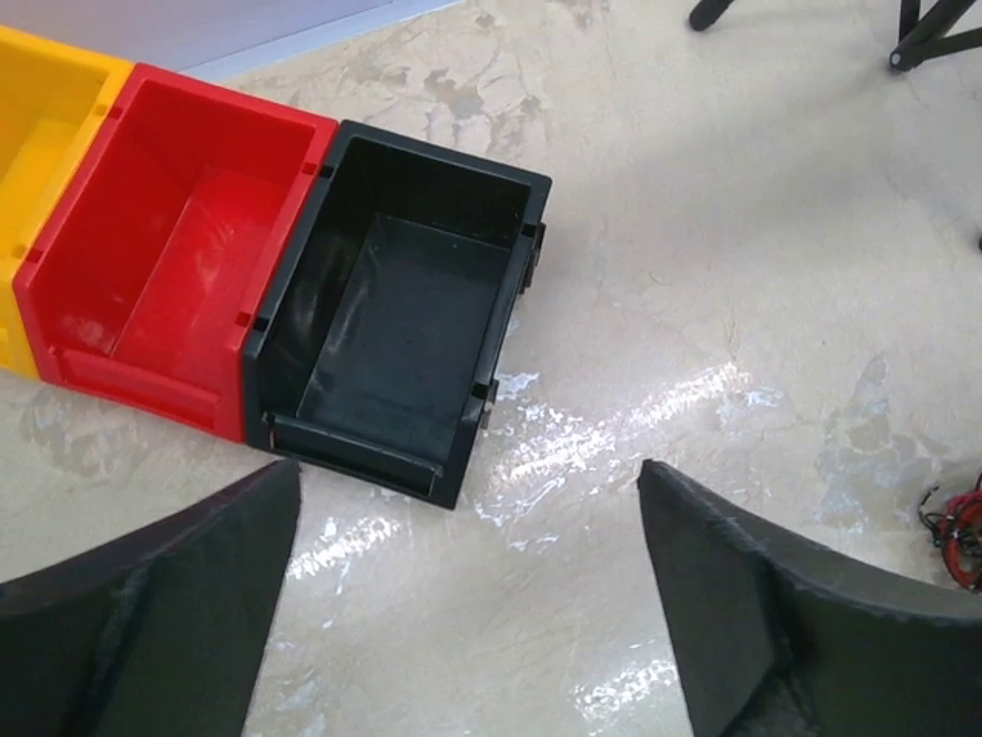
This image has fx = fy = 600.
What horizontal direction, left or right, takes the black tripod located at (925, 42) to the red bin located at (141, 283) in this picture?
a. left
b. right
a. left
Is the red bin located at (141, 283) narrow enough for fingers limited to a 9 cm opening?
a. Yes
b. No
b. No
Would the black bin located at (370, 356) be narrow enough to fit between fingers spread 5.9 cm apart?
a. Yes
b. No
b. No
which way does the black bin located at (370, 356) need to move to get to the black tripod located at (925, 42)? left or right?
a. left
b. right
b. right
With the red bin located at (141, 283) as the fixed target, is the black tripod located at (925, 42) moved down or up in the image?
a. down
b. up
a. down
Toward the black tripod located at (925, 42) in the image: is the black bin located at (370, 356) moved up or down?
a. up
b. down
a. up
